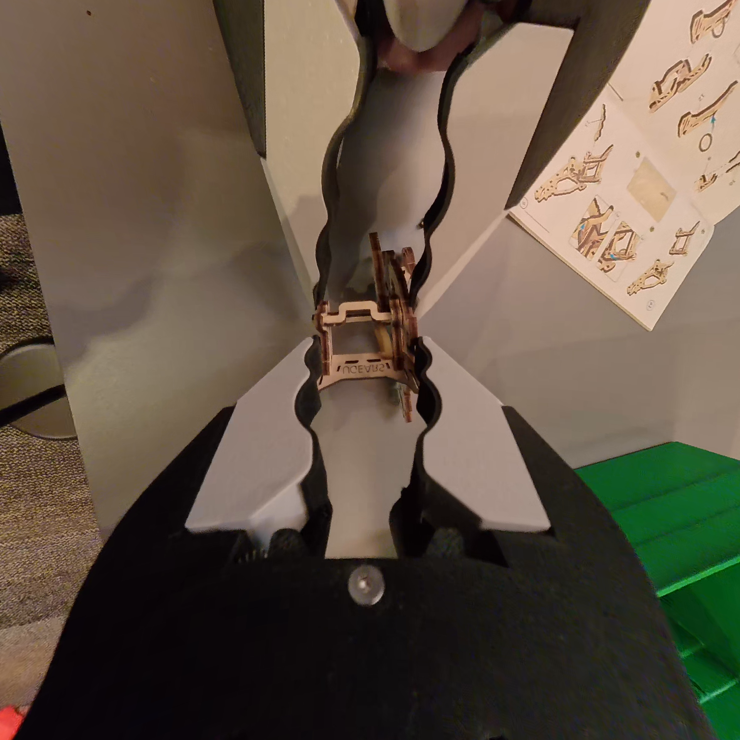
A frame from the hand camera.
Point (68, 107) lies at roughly 12.4 centimetres from the camera.
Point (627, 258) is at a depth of 21.8 centimetres.
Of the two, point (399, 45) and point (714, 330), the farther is point (714, 330).
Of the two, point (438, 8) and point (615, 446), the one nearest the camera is point (438, 8).
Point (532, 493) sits 6.8 centimetres from the camera.
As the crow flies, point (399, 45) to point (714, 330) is 33.2 centimetres.
